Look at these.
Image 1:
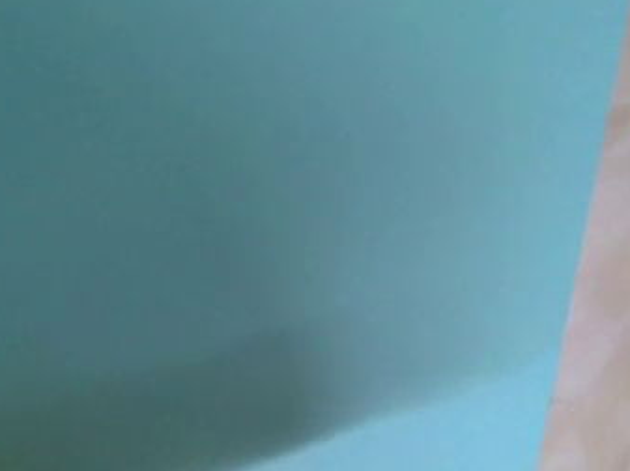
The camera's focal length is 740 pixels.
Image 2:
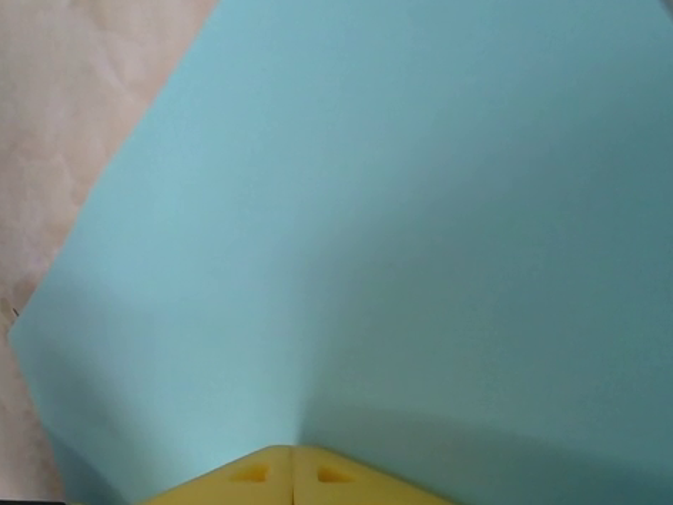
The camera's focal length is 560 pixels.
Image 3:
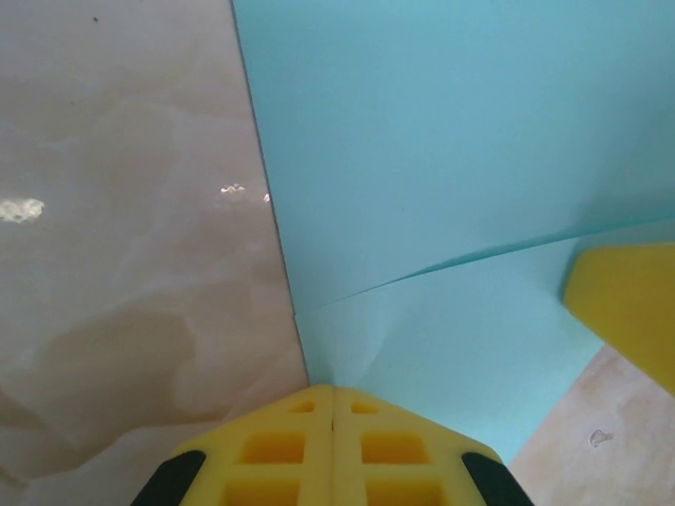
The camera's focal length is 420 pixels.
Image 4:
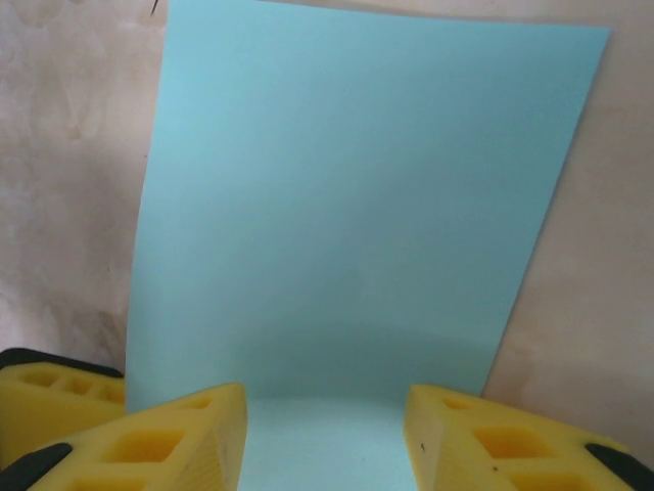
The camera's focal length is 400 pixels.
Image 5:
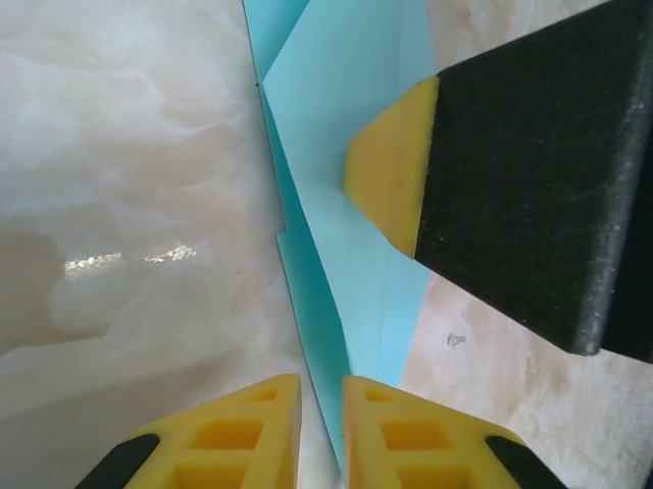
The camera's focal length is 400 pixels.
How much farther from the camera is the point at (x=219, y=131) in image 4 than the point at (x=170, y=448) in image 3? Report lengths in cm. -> 3
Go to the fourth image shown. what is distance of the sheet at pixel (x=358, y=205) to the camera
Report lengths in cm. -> 9
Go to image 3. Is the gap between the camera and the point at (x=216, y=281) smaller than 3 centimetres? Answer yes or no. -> no
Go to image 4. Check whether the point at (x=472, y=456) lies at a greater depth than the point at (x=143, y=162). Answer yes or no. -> no
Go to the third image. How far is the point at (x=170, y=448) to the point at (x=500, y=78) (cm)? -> 11
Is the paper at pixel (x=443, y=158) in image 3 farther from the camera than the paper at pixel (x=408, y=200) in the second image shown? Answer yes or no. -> yes
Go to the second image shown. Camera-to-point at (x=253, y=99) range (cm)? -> 9
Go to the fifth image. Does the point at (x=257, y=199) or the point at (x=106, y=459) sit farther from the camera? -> point at (x=257, y=199)
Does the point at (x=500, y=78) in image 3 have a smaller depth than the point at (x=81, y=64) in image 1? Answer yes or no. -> no
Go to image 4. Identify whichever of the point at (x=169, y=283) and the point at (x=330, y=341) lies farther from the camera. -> point at (x=169, y=283)
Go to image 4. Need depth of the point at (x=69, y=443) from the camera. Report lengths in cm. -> 6
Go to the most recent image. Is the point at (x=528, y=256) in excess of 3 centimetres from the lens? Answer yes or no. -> yes
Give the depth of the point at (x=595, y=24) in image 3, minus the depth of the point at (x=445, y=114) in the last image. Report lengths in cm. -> 4
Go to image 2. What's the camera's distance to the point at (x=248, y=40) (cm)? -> 8
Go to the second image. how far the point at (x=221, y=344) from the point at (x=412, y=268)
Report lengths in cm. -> 4
